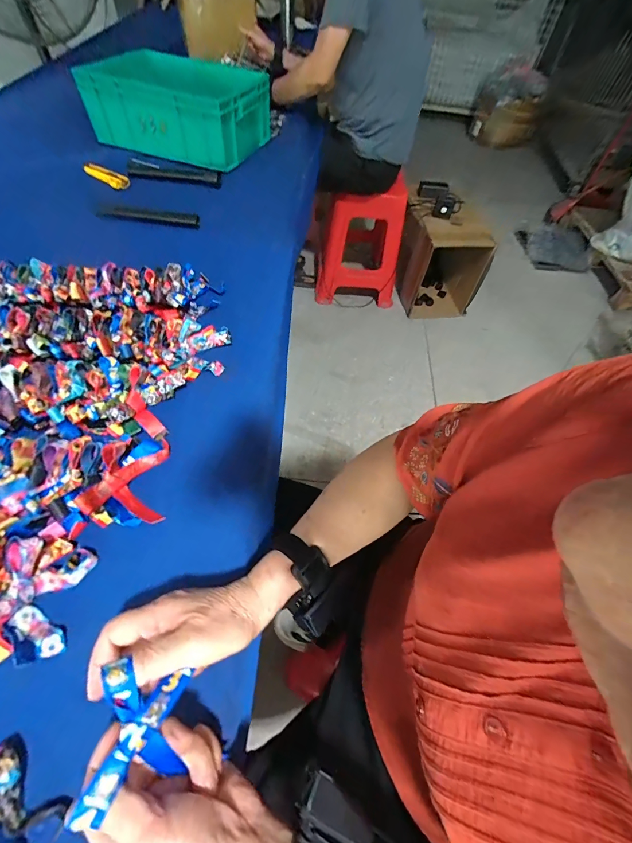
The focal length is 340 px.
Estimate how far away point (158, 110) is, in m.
0.832
